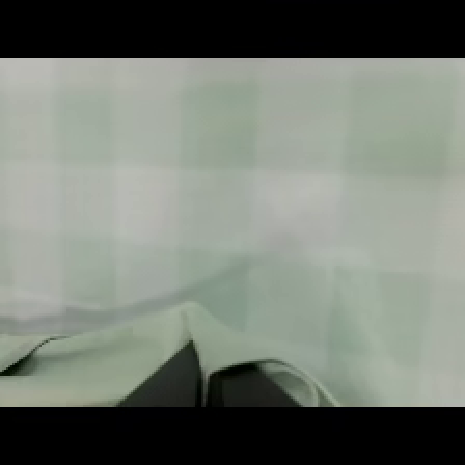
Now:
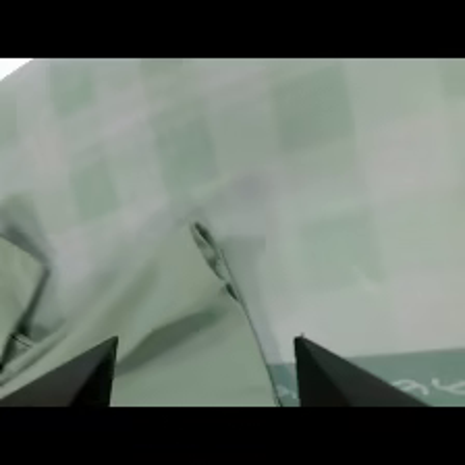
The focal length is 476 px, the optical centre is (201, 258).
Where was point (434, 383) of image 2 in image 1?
out of view
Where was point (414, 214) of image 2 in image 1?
out of view
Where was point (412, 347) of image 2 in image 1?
out of view
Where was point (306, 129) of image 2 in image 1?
out of view
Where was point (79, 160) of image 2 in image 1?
[184, 86]
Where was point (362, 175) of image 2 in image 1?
out of view
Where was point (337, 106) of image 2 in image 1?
out of view
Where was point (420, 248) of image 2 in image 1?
out of view
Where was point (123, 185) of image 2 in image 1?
[245, 144]
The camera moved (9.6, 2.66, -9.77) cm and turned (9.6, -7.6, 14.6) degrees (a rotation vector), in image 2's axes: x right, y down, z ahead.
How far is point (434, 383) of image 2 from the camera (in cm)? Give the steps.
In image 1: out of view, so can't triangulate
Depth ≈ 24.4 cm
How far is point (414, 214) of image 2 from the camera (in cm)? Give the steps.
In image 1: out of view, so can't triangulate
Depth ≈ 23.7 cm
